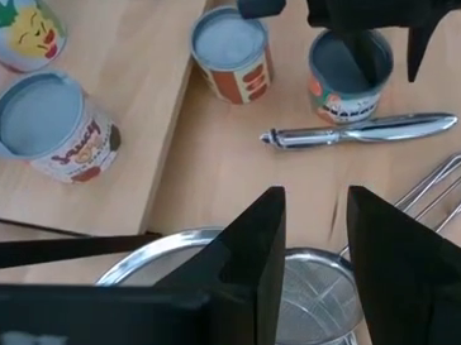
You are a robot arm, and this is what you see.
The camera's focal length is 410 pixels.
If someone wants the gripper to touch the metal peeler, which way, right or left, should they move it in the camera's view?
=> right
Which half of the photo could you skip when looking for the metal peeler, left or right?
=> left
